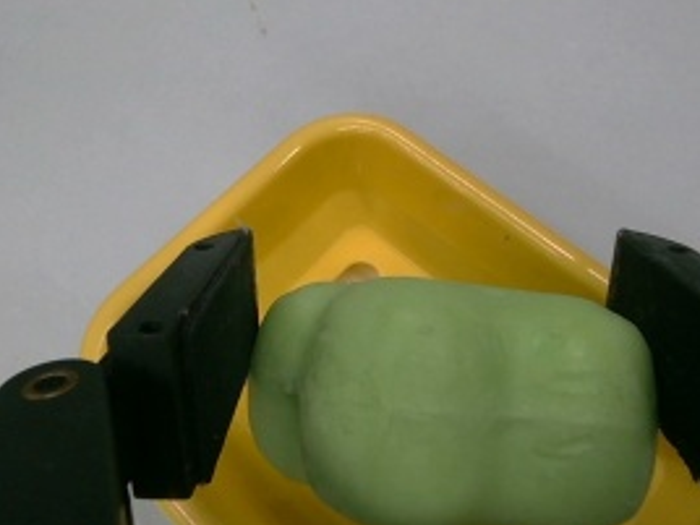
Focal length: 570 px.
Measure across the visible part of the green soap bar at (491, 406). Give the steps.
Real size ≈ 5.7 cm
Opposite edges: (252, 406), (654, 406)
Size in the image = 654 - 252 = 402 px
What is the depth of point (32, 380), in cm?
6.5
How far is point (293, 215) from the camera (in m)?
0.144
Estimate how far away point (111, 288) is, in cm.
16.2
